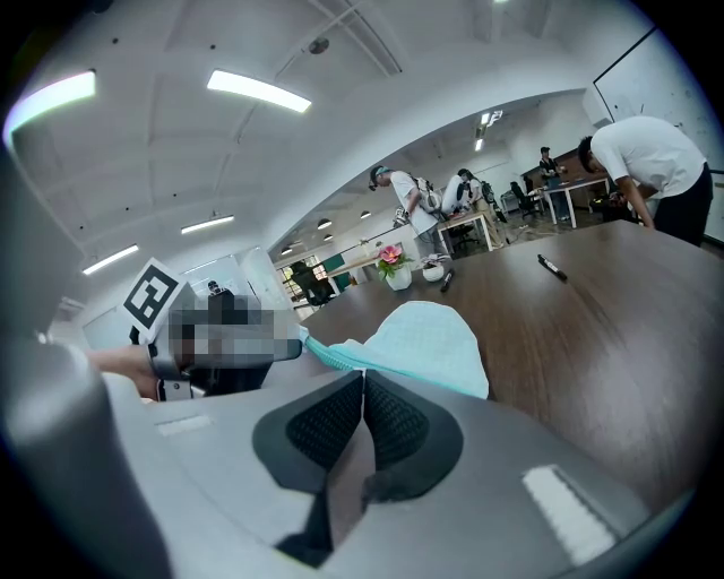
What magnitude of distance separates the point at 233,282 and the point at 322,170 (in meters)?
3.56

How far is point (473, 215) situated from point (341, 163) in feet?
7.88

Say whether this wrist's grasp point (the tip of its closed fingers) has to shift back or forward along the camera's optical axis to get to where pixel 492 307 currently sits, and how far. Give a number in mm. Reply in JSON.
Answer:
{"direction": "forward", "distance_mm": 147}

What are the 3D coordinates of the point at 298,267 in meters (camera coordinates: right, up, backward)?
(-1.225, 0.345, -2.965)

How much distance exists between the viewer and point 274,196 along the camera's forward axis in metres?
3.61

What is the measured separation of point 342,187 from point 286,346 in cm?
335.4

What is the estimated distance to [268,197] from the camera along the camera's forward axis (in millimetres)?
3694

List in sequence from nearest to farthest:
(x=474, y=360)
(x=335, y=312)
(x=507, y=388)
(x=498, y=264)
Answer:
(x=507, y=388) < (x=474, y=360) < (x=498, y=264) < (x=335, y=312)

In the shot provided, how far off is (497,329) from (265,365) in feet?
0.96

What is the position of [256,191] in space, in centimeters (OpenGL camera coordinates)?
(-266.7, 231.5, -343.2)

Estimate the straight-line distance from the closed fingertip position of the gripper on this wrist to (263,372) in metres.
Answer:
0.12

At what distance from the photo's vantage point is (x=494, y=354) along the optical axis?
0.560ft

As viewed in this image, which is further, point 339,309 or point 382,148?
point 382,148

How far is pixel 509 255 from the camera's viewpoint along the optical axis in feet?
1.31

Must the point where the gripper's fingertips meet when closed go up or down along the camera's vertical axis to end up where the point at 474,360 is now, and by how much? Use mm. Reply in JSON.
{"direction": "down", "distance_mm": 30}

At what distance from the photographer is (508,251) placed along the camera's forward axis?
16.65 inches

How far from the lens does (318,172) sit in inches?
114.16

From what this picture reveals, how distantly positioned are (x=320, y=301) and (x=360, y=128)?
3.05m

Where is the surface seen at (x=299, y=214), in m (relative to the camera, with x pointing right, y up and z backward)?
(-1.513, 1.647, -3.578)

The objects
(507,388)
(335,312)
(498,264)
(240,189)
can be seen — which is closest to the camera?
(507,388)

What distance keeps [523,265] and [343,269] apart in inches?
90.68

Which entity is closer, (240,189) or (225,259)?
(240,189)

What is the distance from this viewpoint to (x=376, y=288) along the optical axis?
0.68 meters

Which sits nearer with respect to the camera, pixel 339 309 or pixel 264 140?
pixel 339 309

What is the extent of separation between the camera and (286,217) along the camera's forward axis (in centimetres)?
378.4

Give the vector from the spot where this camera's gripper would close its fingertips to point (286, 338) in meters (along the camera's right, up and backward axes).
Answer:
(-0.073, 0.000, -0.054)

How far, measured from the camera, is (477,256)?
510mm
